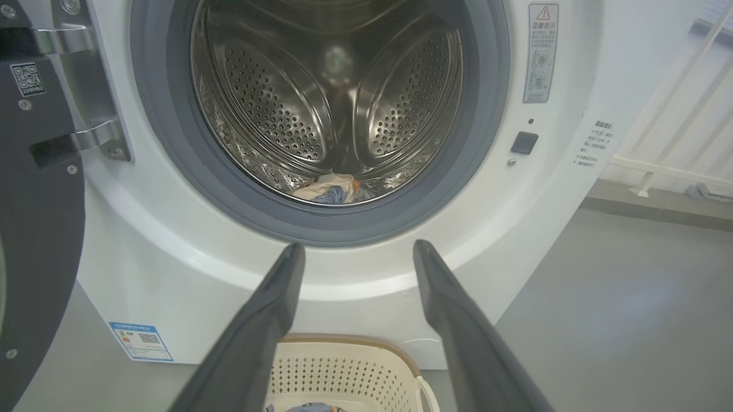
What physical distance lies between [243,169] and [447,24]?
26.9 cm

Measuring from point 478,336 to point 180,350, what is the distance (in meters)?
0.501

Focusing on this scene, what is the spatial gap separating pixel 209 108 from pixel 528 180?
0.352 m

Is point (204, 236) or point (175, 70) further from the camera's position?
point (204, 236)

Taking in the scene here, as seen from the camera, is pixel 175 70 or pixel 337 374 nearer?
pixel 175 70

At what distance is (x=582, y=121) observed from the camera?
0.254 meters

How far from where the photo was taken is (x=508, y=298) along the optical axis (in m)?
0.401

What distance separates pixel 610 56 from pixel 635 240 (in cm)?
118.9

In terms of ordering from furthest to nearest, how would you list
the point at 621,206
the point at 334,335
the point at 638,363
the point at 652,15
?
the point at 621,206
the point at 638,363
the point at 334,335
the point at 652,15

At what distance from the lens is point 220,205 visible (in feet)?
0.979

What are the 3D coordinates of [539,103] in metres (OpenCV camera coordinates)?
(0.167, -0.095, 0.262)

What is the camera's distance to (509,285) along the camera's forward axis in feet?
1.257

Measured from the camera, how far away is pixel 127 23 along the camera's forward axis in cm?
20.2

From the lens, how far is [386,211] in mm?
339

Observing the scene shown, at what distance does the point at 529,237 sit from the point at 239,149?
365mm

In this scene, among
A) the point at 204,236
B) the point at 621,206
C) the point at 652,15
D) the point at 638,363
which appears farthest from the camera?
the point at 621,206

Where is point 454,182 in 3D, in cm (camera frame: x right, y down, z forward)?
(9.7, -2.1, 30.3)

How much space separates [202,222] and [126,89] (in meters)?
0.144

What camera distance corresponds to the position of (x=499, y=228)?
32.7cm

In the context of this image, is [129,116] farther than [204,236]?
No

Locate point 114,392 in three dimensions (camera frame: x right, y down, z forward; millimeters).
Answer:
(-393, 300, 416)

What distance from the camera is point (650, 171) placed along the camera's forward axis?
1.234 m

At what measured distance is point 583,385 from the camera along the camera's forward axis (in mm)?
522
